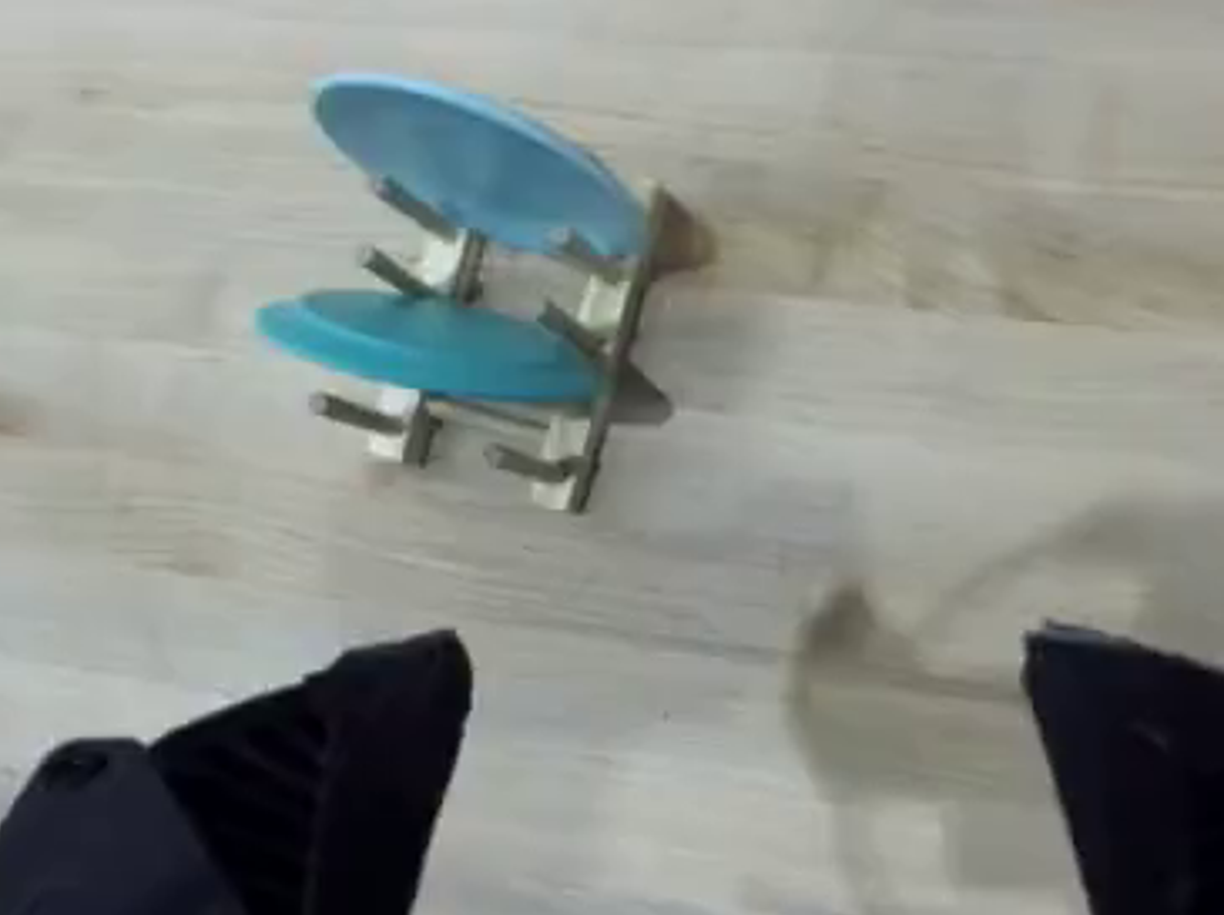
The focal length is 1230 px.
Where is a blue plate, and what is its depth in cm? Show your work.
Location: (504, 175)
Endpoints: (320, 91), (640, 239)
Apparent span = sqrt((640 - 320)**2 + (239 - 91)**2) = 353 px
True span ~ 10.7 cm
Distance from the camera = focal length * true span / apparent span = 1230 * 10.7 / 353 = 37.3 cm
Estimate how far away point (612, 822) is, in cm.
46.2
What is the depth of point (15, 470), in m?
0.513
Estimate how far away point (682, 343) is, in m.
0.459
